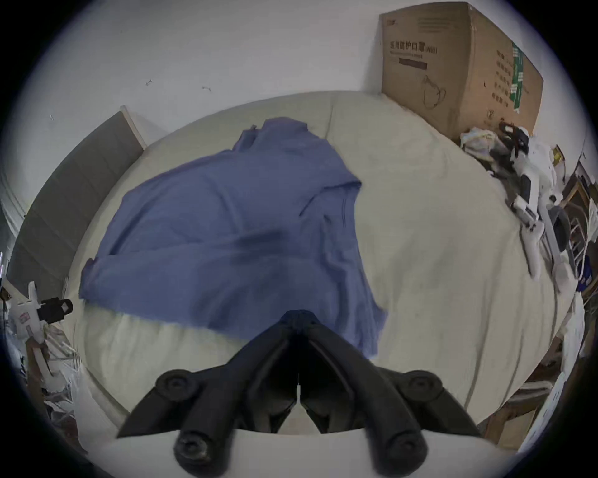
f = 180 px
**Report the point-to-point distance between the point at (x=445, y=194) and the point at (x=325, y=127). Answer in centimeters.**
31.5 cm.

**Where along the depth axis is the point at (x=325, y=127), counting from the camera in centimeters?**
38.4 cm.

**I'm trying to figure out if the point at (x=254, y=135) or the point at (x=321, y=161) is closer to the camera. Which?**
The point at (x=321, y=161).

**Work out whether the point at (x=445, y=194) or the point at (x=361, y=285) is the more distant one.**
The point at (x=445, y=194).

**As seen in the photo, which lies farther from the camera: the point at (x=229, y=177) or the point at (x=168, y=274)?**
The point at (x=229, y=177).

